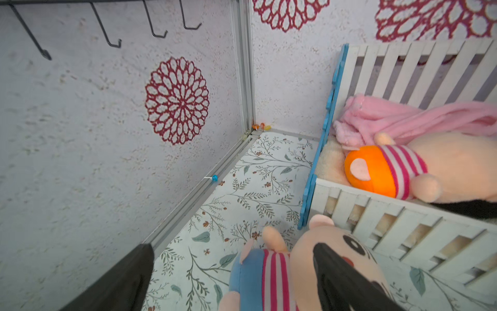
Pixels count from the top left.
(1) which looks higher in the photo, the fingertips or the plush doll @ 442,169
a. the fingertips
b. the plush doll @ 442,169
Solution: b. the plush doll @ 442,169
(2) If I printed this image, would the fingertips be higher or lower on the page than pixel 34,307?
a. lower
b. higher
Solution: b. higher
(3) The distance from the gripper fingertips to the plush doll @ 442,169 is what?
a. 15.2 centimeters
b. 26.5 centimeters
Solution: b. 26.5 centimeters
